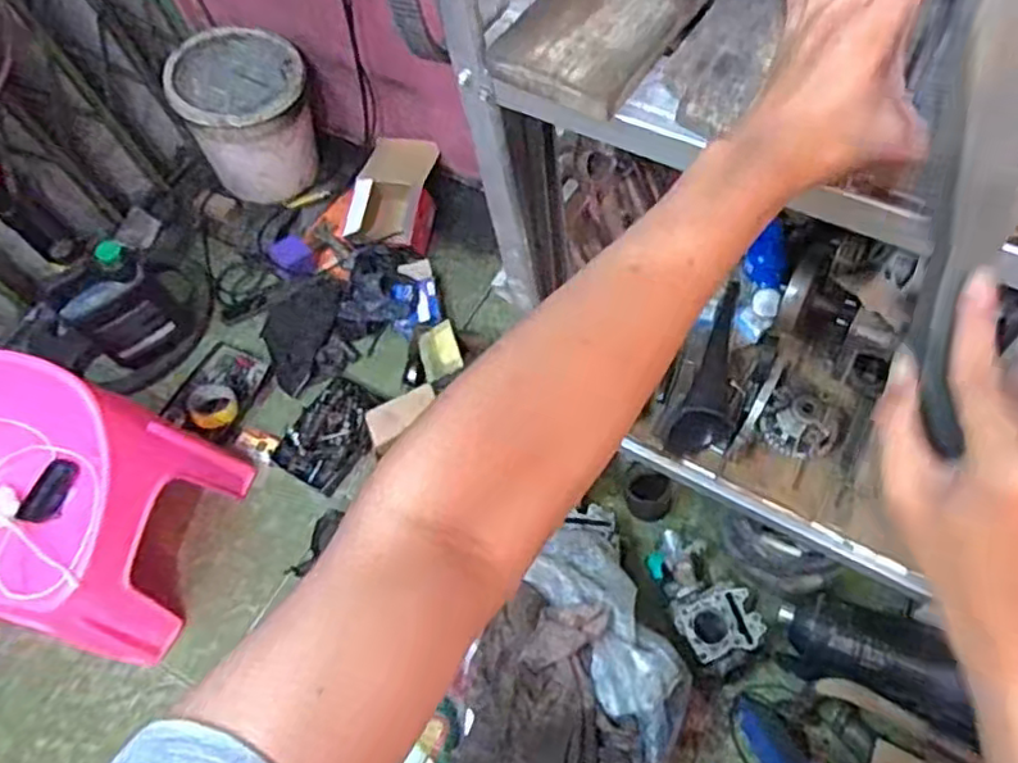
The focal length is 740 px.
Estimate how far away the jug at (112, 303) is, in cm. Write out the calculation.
Opposite edges: (69, 281), (172, 349)
True size ≈ 25.8 cm
Size in pixels = √((172 − 69)² + (349 − 281)²) = 123 px
Depth = focal length × true size ÷ size in pixels = 740 × 25.8 ÷ 123 = 155.2 cm
